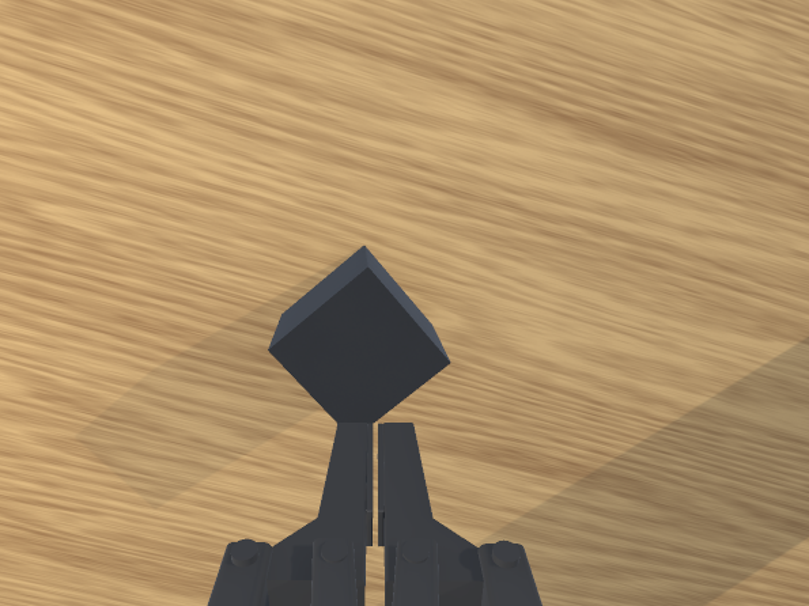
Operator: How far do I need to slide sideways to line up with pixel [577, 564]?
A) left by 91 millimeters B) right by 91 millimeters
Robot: B)
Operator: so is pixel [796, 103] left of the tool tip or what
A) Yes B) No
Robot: B)
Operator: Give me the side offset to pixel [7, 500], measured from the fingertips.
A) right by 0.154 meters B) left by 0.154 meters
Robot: B)
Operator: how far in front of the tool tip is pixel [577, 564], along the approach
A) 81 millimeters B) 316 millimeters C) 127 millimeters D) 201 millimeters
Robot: A)
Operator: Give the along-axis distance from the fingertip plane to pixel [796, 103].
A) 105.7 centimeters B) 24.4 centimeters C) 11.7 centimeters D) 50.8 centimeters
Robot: C)
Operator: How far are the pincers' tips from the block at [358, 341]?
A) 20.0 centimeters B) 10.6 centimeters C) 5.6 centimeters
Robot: C)
